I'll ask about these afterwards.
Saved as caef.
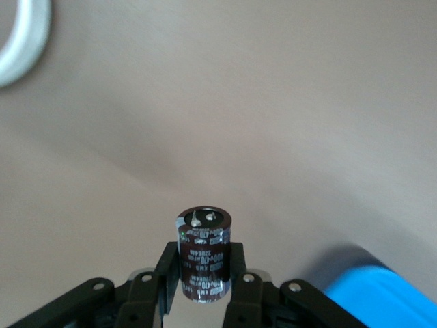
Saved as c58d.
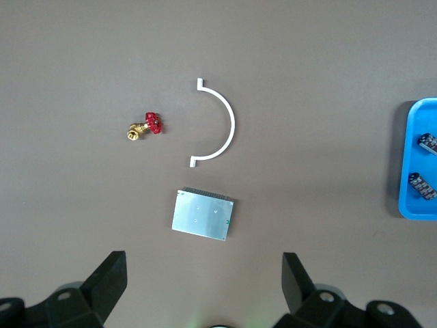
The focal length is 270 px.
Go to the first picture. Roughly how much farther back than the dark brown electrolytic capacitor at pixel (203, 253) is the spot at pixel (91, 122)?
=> by 12.3cm
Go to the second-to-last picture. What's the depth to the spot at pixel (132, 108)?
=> Approximately 25.3cm.
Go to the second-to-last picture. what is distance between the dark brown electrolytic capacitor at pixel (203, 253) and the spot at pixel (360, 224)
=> Roughly 21.3cm in a straight line.
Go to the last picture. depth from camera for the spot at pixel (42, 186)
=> I'd say 66.6cm.
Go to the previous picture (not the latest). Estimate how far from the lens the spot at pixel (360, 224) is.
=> 27.8cm.
